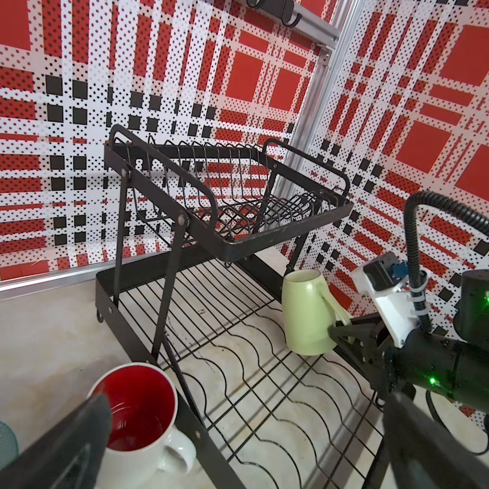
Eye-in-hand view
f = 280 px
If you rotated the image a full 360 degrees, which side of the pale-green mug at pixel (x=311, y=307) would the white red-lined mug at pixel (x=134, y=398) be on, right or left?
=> left
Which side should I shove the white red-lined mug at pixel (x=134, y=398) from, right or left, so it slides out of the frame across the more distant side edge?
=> left
